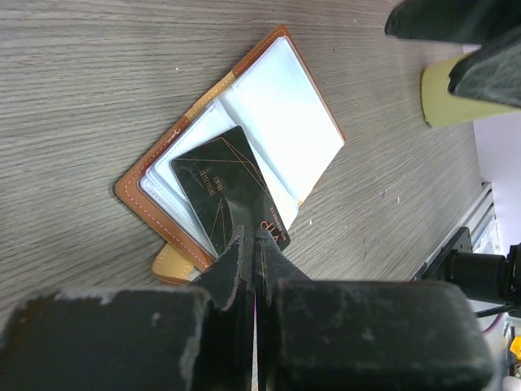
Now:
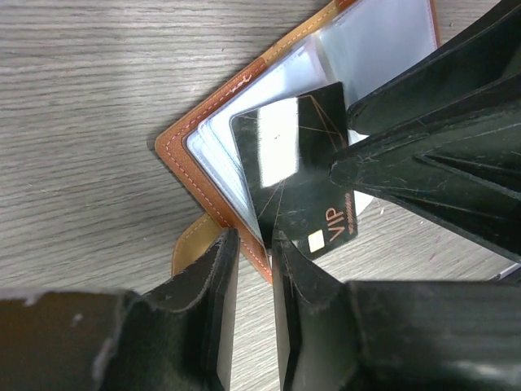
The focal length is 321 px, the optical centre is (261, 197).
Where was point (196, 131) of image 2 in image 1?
[145, 176]
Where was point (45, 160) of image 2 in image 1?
[24, 218]
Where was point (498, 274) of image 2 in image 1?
[425, 263]
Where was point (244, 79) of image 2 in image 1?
[175, 132]
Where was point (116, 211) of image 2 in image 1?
[89, 253]
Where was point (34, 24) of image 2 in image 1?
[8, 114]
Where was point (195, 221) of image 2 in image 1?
[160, 252]
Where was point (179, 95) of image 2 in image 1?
[127, 152]
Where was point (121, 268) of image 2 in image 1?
hidden
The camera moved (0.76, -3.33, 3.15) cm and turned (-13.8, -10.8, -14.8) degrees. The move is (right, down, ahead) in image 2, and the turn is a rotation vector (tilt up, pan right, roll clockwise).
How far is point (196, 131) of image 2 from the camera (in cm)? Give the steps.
Same point in image 1: (145, 176)
Lens distortion: small
With the camera's turn undone = (145, 176) rotated by (13.8, 10.8, 14.8) degrees = (224, 77)
Disparity in y = 77 - 131 = -54 px
Pixels from centre = 77 - 197 = -120 px
Depth = (focal length · move down - pixels from centre · move ahead) / disparity = (321 · (-3.33) - (-120) · 3.15) / (-54) = (-1068.93 - (-378)) / (-54) = -690.93 / (-54) = 12.8 cm
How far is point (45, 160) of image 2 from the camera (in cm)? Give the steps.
Same point in image 1: (24, 218)
Lens distortion: small
With the camera's turn undone = (24, 218) rotated by (13.8, 10.8, 14.8) degrees = (112, 93)
Disparity in x = 112 - 45 = 67 px
Pixels from centre = 112 - 261 = -149 px
Depth = (focal length · move right - pixels from centre · move ahead) / disparity = (321 · 0.76 - (-149) · 3.15) / 67 = (243.96 - (-469.35)) / 67 = 713.31 / 67 = 10.6 cm
